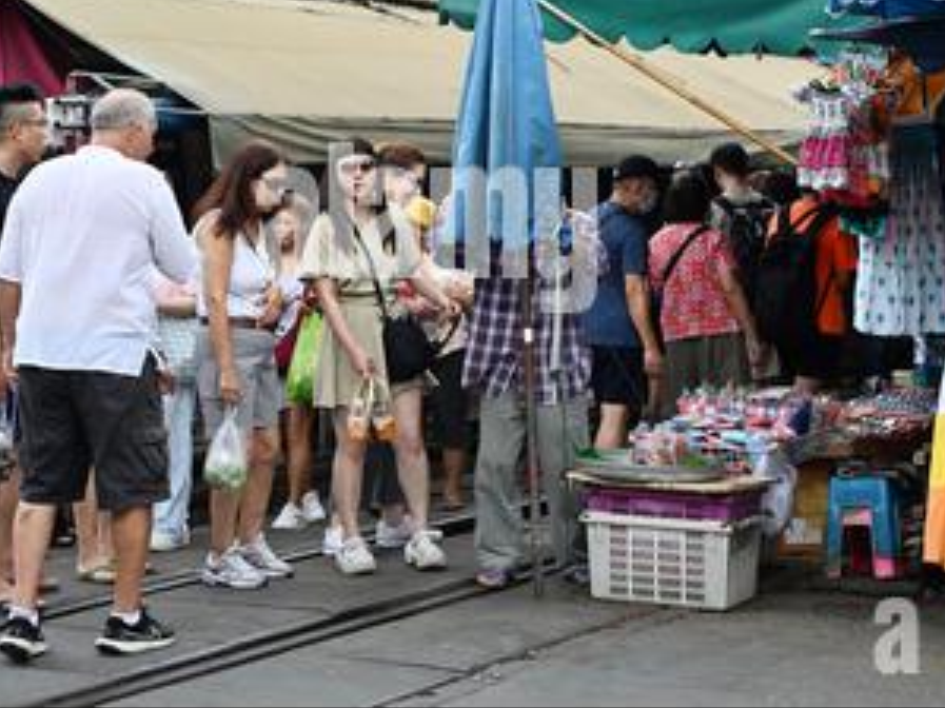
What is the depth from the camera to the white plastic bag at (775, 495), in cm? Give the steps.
Edges: (774, 444), (780, 534)
Actual size parallel to the image plane ≈ 38.1 cm
Size in pixels = √((780 - 774)² + (534 - 444)²) = 90 px
Focal length ≈ 2090 px
Depth = focal length · actual size / size in pixels = 2090 · 38.1 / 90 = 884.8 cm
